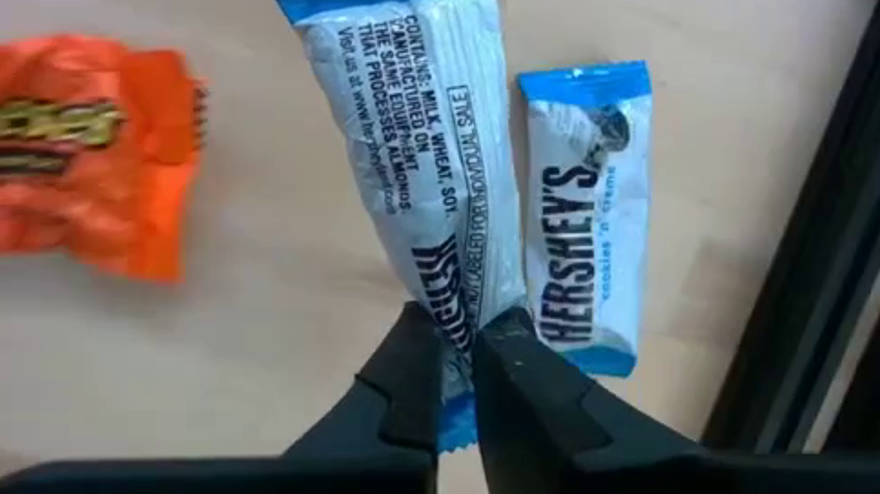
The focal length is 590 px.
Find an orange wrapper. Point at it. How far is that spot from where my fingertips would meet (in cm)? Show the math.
Where the fingertips would meet: at (471, 339), depth ≈ 10.9 cm
Orange wrapper: at (15, 144), depth ≈ 12.6 cm
Ahead = object depth - fingertip depth = 12.6 - 10.9 = 1.7 cm
Right of the fingertips ≈ -9.7 cm
Down from the fingertips ≈ -3.9 cm
Straight-line distance = sqrt(ahead^2 + right^2 + down^2) = sqrt(1.7^2 + (-9.7)^2 + (-3.9)^2) = 10.6 cm
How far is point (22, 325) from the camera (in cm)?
14.8
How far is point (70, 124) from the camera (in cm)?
12.8
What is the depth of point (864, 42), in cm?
18.2
